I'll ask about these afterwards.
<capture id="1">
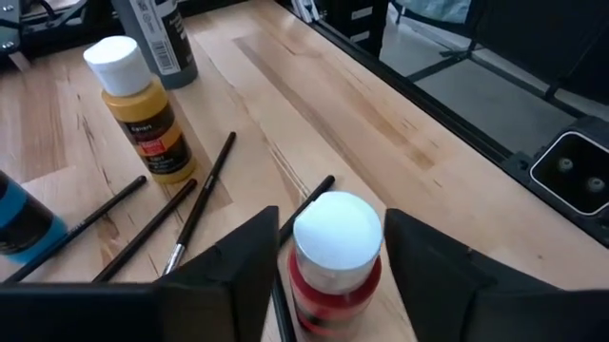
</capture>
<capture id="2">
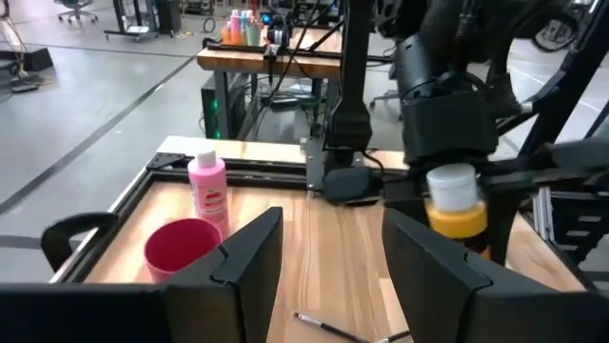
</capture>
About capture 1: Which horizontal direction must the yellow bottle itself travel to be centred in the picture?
right

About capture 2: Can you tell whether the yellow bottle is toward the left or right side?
right

